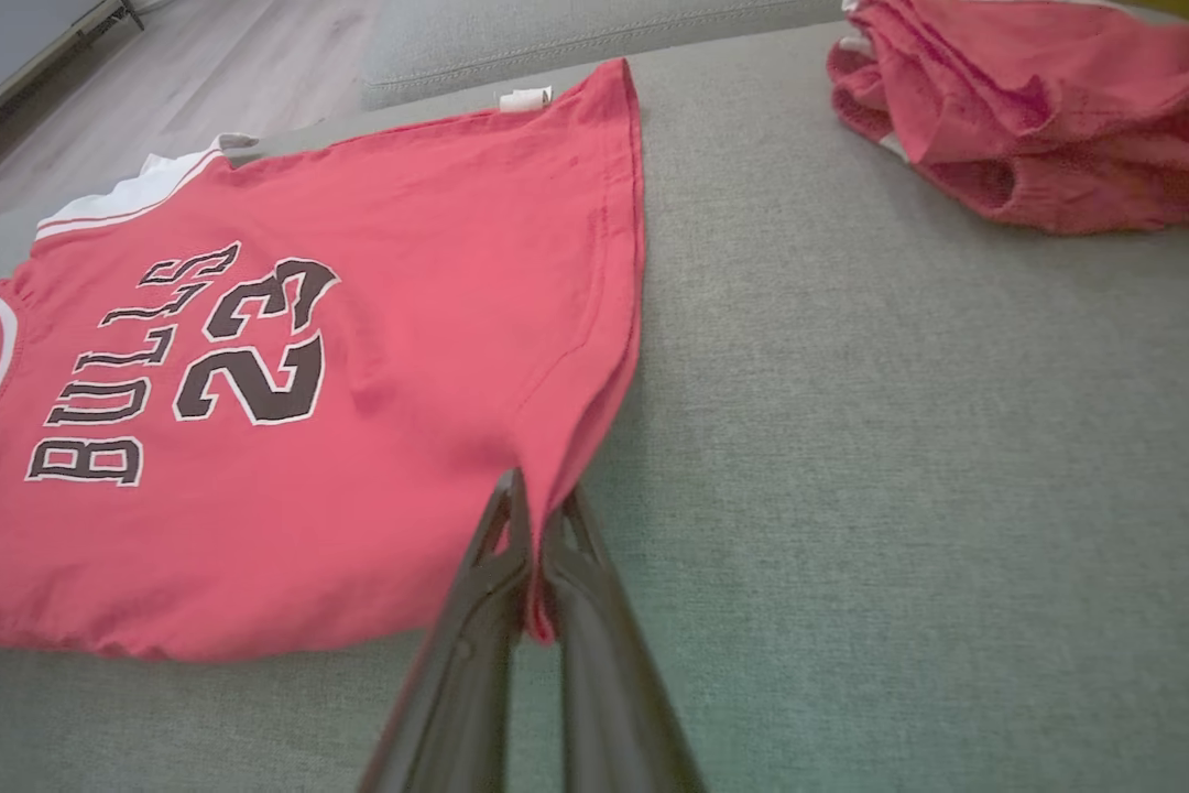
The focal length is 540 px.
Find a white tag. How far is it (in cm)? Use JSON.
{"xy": [526, 100], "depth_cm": 30.6}
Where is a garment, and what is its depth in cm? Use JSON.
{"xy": [296, 337], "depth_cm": 24.8}
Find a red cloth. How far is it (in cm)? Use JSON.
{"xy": [1050, 106], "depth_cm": 16.7}
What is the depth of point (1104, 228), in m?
0.193
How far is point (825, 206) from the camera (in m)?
0.230
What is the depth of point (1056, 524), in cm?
15.4
